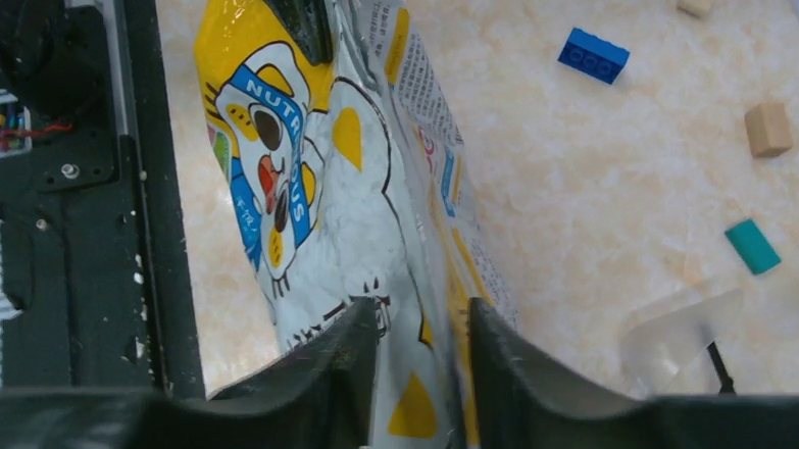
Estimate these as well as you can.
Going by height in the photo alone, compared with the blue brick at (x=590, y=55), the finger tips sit lower.
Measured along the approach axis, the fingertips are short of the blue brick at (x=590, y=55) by 359 millimetres.
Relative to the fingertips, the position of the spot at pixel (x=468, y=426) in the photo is lower.
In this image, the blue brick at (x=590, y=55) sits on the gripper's right.
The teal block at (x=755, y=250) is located 413 millimetres from the end effector's fingertips.
